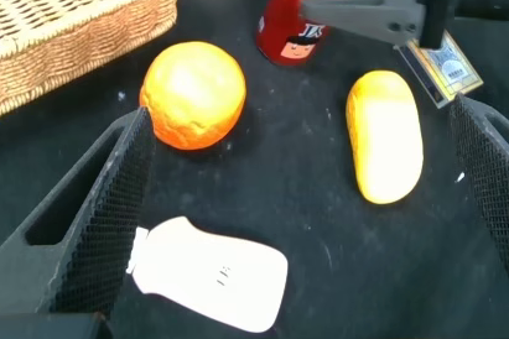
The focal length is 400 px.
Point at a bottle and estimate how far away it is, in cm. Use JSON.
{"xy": [211, 271], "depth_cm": 24.9}
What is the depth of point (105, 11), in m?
0.255
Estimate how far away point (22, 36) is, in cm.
23.0
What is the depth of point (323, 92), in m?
0.374
